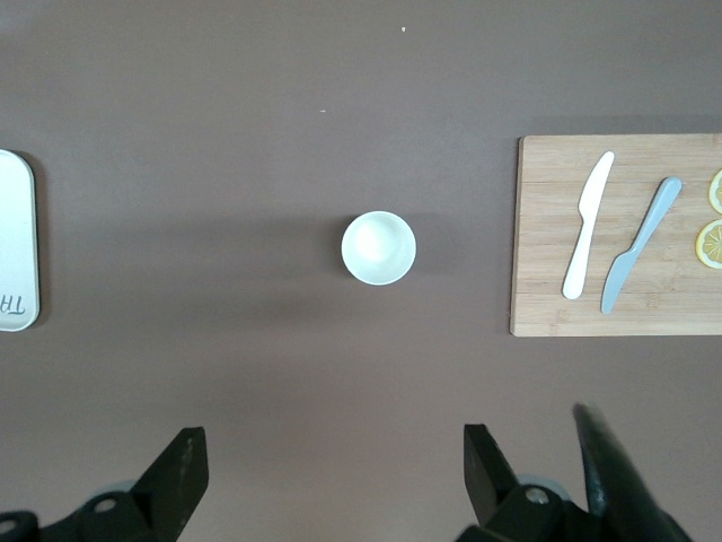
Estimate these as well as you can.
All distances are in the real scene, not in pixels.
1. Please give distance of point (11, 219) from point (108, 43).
Close to 24.1 centimeters.
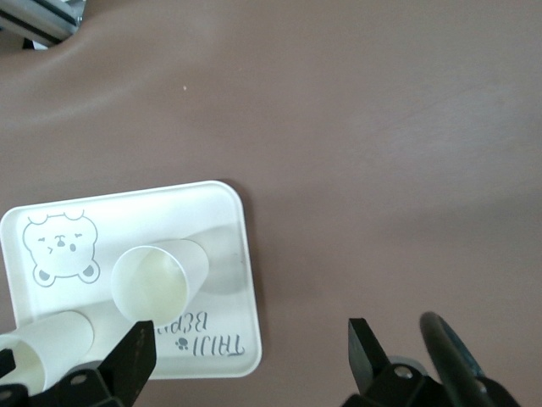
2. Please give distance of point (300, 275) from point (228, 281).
Close to 8.1 centimeters.
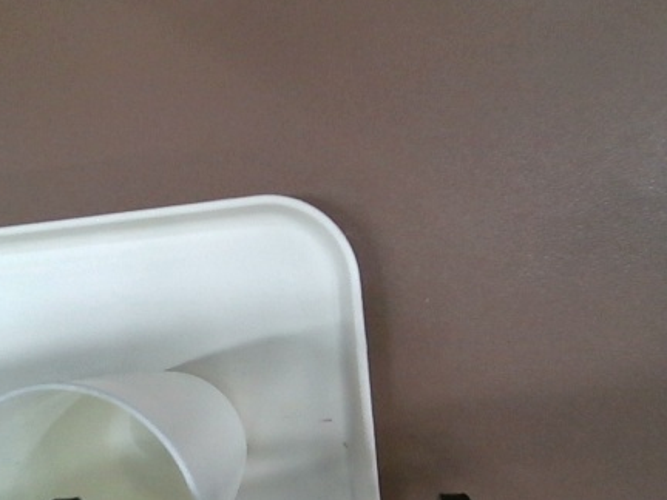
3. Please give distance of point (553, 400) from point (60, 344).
Close to 19.0 centimeters.
